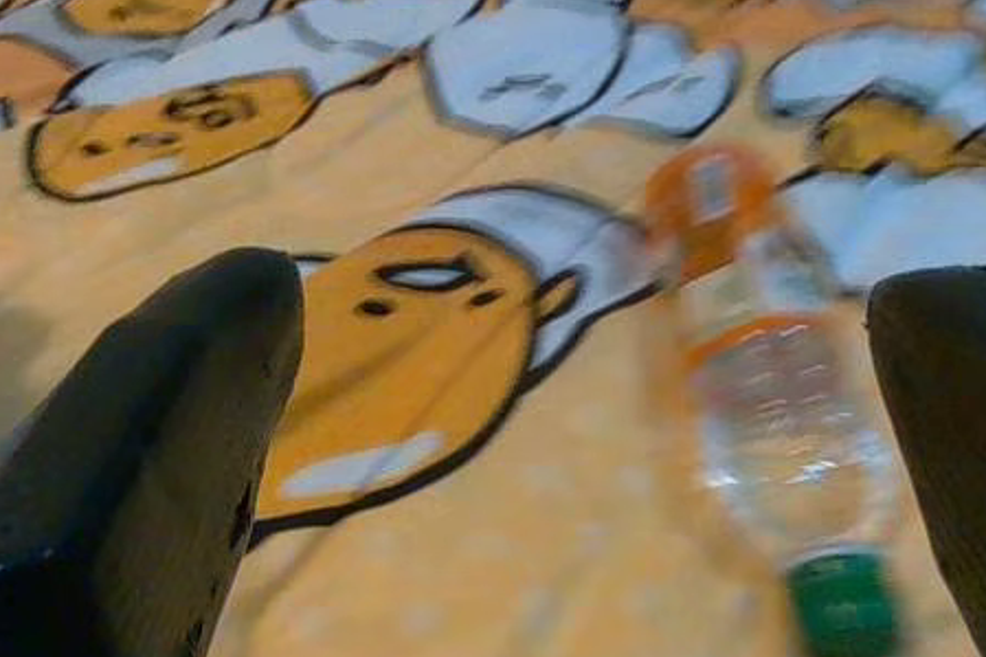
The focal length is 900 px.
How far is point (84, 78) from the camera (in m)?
0.493
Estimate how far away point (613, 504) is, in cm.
27.2
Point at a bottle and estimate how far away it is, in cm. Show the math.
Position in the image: (796, 462)
Endpoints: (697, 437), (841, 384)
Size in the image = sqrt((841 - 697)**2 + (437 - 384)**2) = 153 px
True size ~ 4.9 cm
Distance = focal length * true size / size in the image = 900 * 4.9 / 153 = 28.8 cm
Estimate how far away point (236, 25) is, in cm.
55.5
